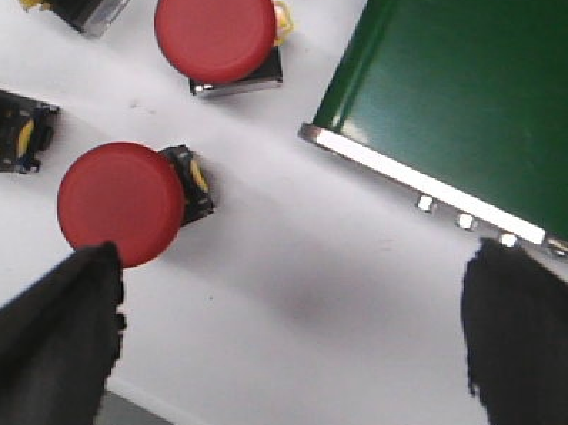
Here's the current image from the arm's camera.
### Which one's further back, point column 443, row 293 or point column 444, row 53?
point column 443, row 293

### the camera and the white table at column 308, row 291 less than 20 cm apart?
nope

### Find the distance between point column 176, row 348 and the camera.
roughly 29.1 cm

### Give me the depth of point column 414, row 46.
roughly 21.4 cm

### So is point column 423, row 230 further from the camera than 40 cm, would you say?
nope

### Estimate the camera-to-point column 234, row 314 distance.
roughly 29.0 cm

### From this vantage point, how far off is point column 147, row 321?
roughly 29.1 cm

